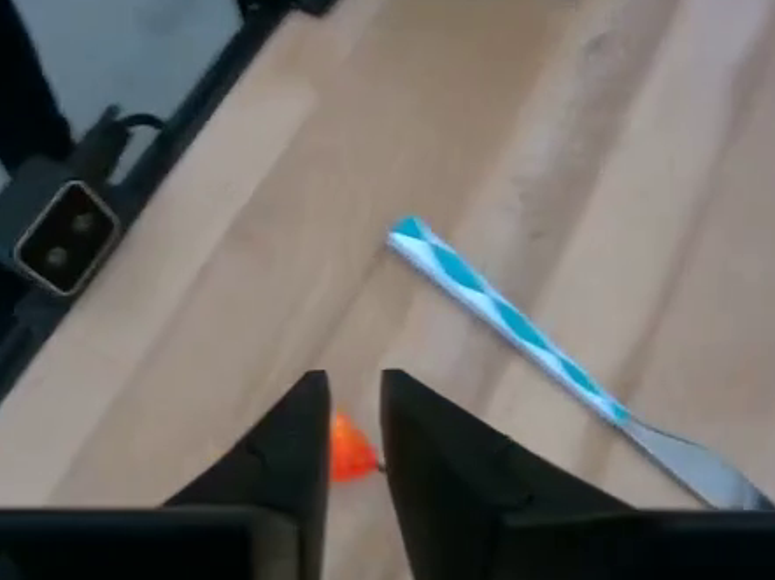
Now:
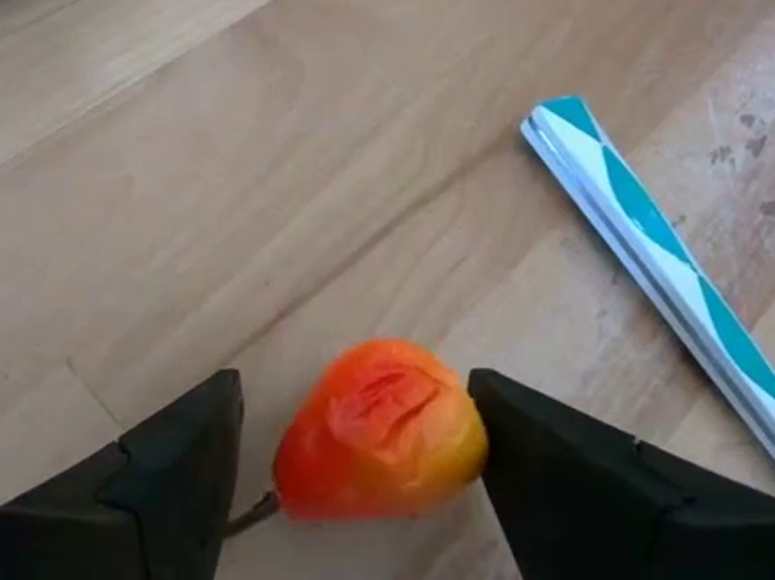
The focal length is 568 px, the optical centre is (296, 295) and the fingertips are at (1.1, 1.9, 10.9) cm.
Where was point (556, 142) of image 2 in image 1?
[404, 249]
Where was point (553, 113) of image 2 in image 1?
[398, 235]
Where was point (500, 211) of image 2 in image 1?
[390, 291]
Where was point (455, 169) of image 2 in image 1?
[361, 276]
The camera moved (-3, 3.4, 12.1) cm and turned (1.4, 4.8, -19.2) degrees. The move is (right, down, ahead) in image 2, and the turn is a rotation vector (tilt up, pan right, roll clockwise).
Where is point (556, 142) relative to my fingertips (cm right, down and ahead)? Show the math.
Same point in image 1: (404, 249)
Lens distortion: small
Without the rotation = (404, 249) rotated by (-1.4, -4.8, 19.2) degrees = (363, 293)
Parallax in x = 363 - 556 = -193 px
Pixels from centre = 363 - 296 = 67 px
Depth = (focal length · move right - pixels from centre · move ahead) / parallax = (568 · (-3) - 67 · 12.1) / (-193) = (-1704 - 810.7) / (-193) = -2514.7 / (-193) = 13.0 cm
Right of the camera = (x - centre x) · depth / focal length = (556 - 296) · 13.0 / 568 = 6.0 cm
Down from the camera = (y - centre y) · depth / focal length = (142 - 295) · 13.0 / 568 = -3.5 cm
Offset = (right, down, depth) - fingertips = (6.0, -3.5, 13.0) - (1.1, 1.9, 10.9) = (4.9, -5.4, 2.1) cm
If I closed now, would that point be between the fingertips? no
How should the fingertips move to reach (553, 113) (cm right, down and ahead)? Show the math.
Same point in image 1: (398, 235)
Lens distortion: small
Without the rotation = (398, 235) rotated by (-1.4, -4.8, 19.2) degrees = (362, 278)
Parallax in x = 362 - 553 = -191 px
Pixels from centre = 362 - 296 = 66 px
Depth = (focal length · move right - pixels from centre · move ahead) / parallax = (568 · (-3) - 66 · 12.1) / (-191) = (-1704 - 798.6) / (-191) = -2502.6 / (-191) = 13.1 cm
Right of the camera = (x - centre x) · depth / focal length = (553 - 296) · 13.1 / 568 = 5.9 cm
Down from the camera = (y - centre y) · depth / focal length = (113 - 295) · 13.1 / 568 = -4.2 cm
Offset = (right, down, depth) - fingertips = (5.9, -4.2, 13.1) - (1.1, 1.9, 10.9) = (4.8, -6.1, 2.2) cm
If I closed now, would that point be between the fingertips? no
